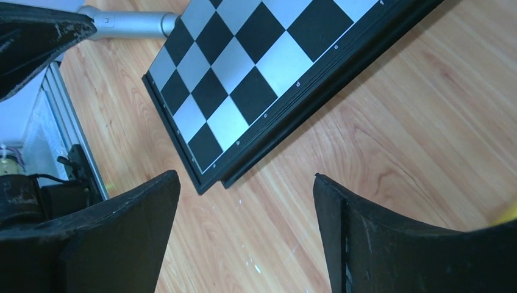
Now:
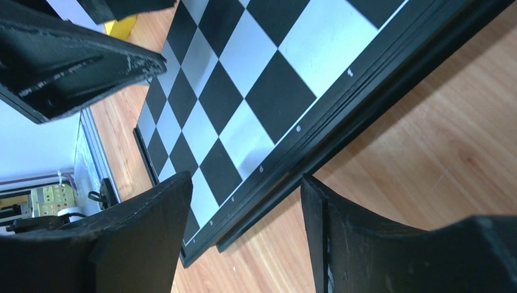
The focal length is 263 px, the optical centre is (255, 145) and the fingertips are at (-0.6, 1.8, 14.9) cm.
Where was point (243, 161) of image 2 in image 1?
[280, 81]
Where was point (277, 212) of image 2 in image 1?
[291, 139]
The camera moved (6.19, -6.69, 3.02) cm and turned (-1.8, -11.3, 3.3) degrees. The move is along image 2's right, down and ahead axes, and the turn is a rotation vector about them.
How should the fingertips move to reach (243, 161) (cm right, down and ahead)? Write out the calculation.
Match in image 1: (280, 81)
Lens distortion: small
Without the rotation = (280, 81) rotated by (1.8, 11.3, -3.3) degrees = (330, 67)
Parallax in y = 67 − 161 = -94 px
Pixels from centre = 67 − 145 = -78 px
Depth = (focal length × move down − pixels from centre × move ahead) / parallax = (263 × (-6.69) − (-78) × 3.02) / (-94) = (-1759.47 − (-235.56)) / (-94) = -1523.91 / (-94) = 16.2 cm
Right of the camera = (x − centre x) × depth / focal length = (243 − 255) × 16.2 / 263 = -0.7 cm
Down from the camera = (y − centre y) × depth / focal length = (161 − 145) × 16.2 / 263 = 1.0 cm
From the fingertips = (right, down, depth) − fingertips = (-0.7, 1.0, 16.2) − (-0.6, 1.8, 14.9) = (-0.1, -0.8, 1.3) cm
Is that point where the fingertips would close? maybe
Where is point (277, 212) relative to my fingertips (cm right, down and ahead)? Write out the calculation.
Match in image 1: (291, 139)
Lens distortion: small
Without the rotation = (291, 139) rotated by (1.8, 11.3, -3.3) degrees = (345, 126)
Parallax in y = 126 − 212 = -86 px
Pixels from centre = 126 − 145 = -19 px
Depth = (focal length × move down − pixels from centre × move ahead) / parallax = (263 × (-6.69) − (-19) × 3.02) / (-86) = (-1759.47 − (-57.38)) / (-86) = -1702.09 / (-86) = 19.8 cm
Right of the camera = (x − centre x) × depth / focal length = (277 − 255) × 19.8 / 263 = 1.7 cm
Down from the camera = (y − centre y) × depth / focal length = (212 − 145) × 19.8 / 263 = 5.0 cm
From the fingertips = (right, down, depth) − fingertips = (1.7, 5.0, 19.8) − (-0.6, 1.8, 14.9) = (2.3, 3.2, 4.9) cm
Is that point where the fingertips would close? no
